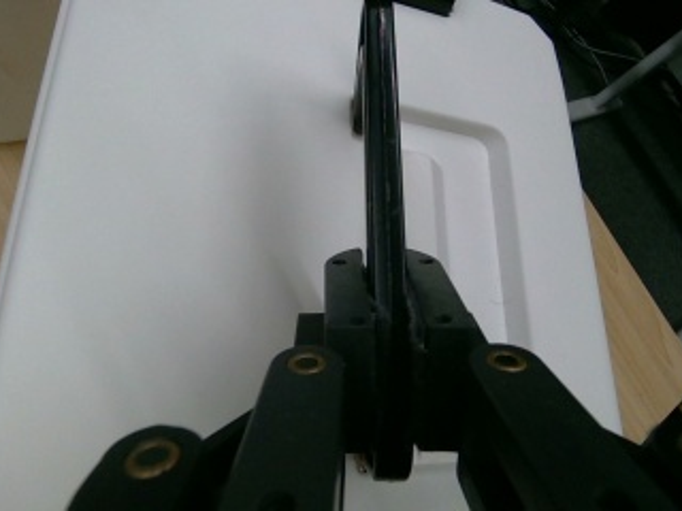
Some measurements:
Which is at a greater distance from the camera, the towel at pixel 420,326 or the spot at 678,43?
I don't see the towel anywhere in the frame.
